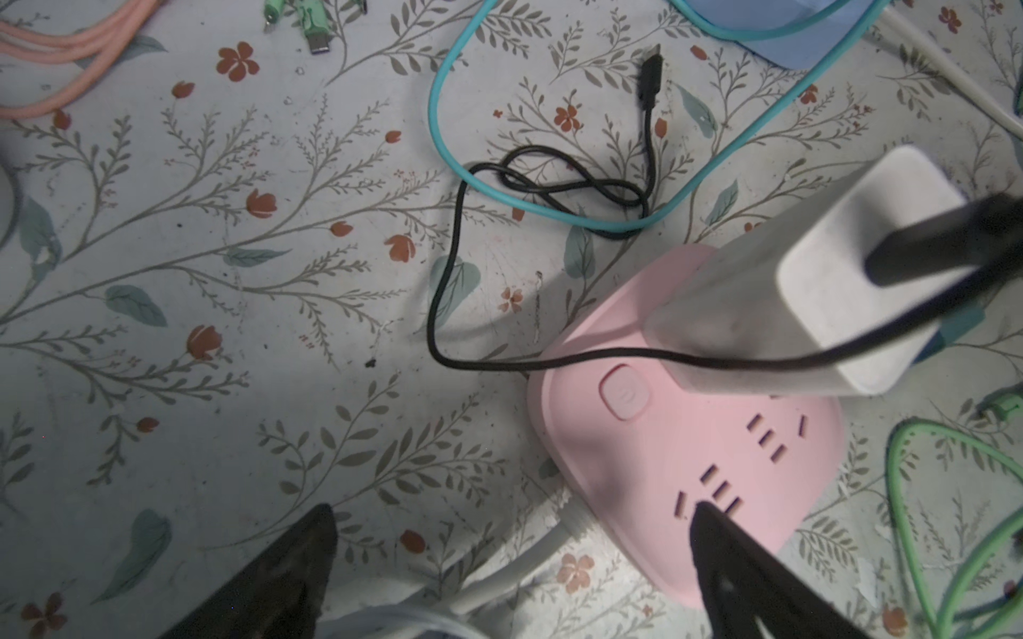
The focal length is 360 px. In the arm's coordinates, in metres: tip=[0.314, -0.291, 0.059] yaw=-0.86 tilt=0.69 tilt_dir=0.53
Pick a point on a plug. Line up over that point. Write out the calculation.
Plug: pixel (651, 67)
Where the gripper would land: (491, 486)
Offset right in the image ≈ 0.074 m
Offset up in the image ≈ 0.175 m
Image right, in the arm's axes = (cos(yaw), sin(yaw)) = (cos(-0.86), sin(-0.86)) = (0.652, -0.758)
Image up, in the arm's axes = (-sin(yaw), cos(yaw)) = (0.758, 0.652)
Move = offset right × image right + offset up × image up = 0.074 × (0.652, -0.758) + 0.175 × (0.758, 0.652) = (0.181, 0.058) m
Goal = tip + move = (0.314, -0.291) + (0.181, 0.058) = (0.495, -0.233) m
Distance to move = √(0.181² + 0.058²) = 0.190 m
Lined up to begin with (within 0.02 m)? 0.190 ≥ 0.02, so no
